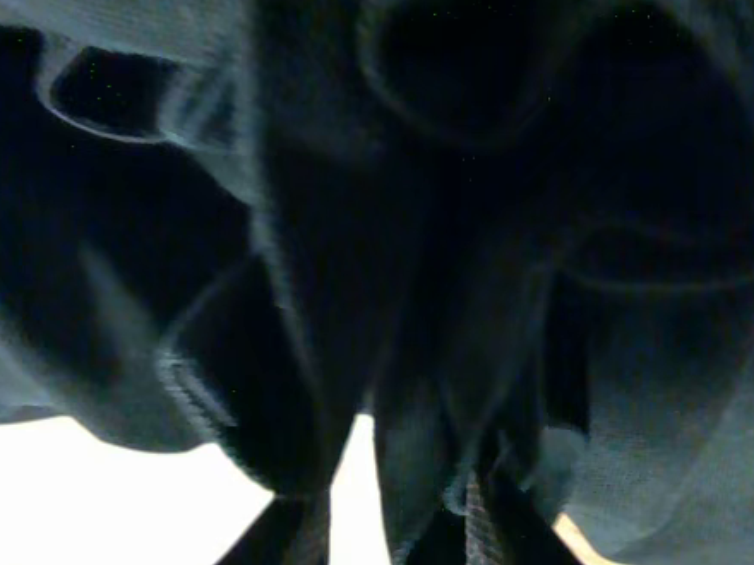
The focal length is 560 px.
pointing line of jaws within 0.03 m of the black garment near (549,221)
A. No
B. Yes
A.
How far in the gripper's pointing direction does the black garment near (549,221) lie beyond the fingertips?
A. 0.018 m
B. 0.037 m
A.
